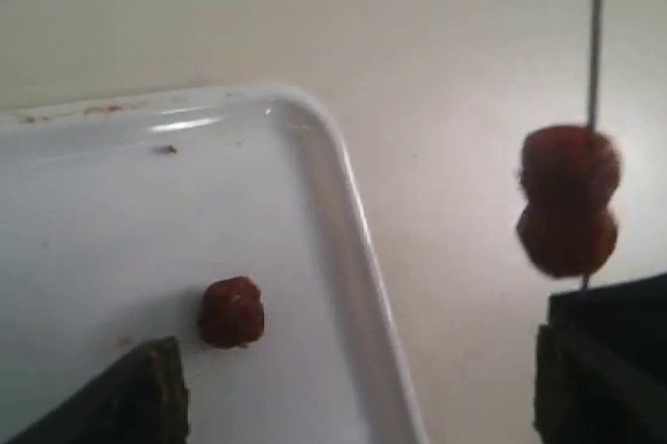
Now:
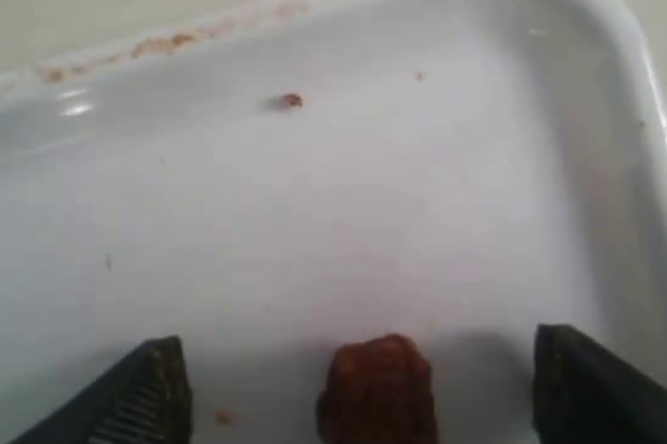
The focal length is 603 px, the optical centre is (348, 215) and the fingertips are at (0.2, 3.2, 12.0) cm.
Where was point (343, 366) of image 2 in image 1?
[218, 292]
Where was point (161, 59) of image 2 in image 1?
[101, 118]
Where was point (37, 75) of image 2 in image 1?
[16, 118]
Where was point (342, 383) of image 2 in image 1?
[220, 300]
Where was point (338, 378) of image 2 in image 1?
[216, 298]
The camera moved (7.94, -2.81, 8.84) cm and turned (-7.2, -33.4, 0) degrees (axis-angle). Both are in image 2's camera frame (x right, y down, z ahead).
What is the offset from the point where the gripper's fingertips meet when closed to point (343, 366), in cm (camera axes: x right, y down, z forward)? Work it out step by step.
In image 1: (218, 292)
Lens distortion: small
With the camera's turn undone = (218, 292) rotated by (7.2, 33.4, 0) degrees = (582, 215)
Disparity in x = 582 - 343 = 239 px
Pixels from centre = 582 - 348 = 234 px
Depth = (focal length × move right - pixels from centre × move ahead) / disparity = (603 × 7.94 - 234 × 8.84) / 239 = (4787.82 - 2068.56) / 239 = 2719.26 / 239 = 11.4 cm
Right of the camera = (x - centre x) × depth / focal length = (343 - 348) × 11.4 / 603 = -0.1 cm
Down from the camera = (y - centre y) × depth / focal length = (366 - 215) × 11.4 / 603 = 2.9 cm
From the fingertips = (right, down, depth) - fingertips = (-0.1, 2.9, 11.4) - (0.2, 3.2, 12.0) = (-0.3, -0.3, -0.6) cm
Between the fingers? yes
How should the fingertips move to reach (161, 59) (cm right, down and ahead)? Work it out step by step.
In image 1: (101, 118)
Lens distortion: small
With the camera's turn undone = (101, 118) rotated by (7.2, 33.4, 0) degrees = (465, 44)
Disparity in x = 465 - 161 = 304 px
Pixels from centre = 465 - 348 = 117 px
Depth = (focal length × move right - pixels from centre × move ahead) / disparity = (603 × 7.94 - 117 × 8.84) / 304 = (4787.82 - 1034.28) / 304 = 3753.54 / 304 = 12.3 cm
Right of the camera = (x - centre x) × depth / focal length = (161 - 348) × 12.3 / 603 = -3.8 cm
Down from the camera = (y - centre y) × depth / focal length = (59 - 215) × 12.3 / 603 = -3.2 cm
From the fingertips = (right, down, depth) - fingertips = (-3.8, -3.2, 12.3) - (0.2, 3.2, 12.0) = (-4.0, -6.4, 0.3) cm
Between the fingers? no
